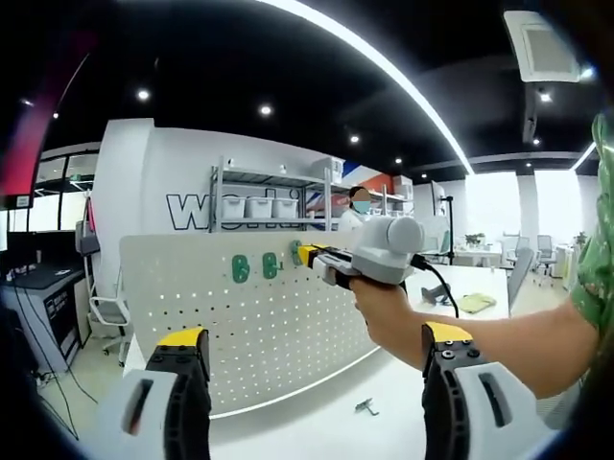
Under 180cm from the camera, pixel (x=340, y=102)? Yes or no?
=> no
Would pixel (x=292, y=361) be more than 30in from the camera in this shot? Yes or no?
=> no
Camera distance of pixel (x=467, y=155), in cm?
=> Roughly 361.3cm from the viewpoint.
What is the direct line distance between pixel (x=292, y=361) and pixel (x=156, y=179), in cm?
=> ~264.0cm
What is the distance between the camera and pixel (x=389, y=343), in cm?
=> I'd estimate 19.1cm.
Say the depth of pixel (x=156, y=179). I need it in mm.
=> Close to 1924mm.
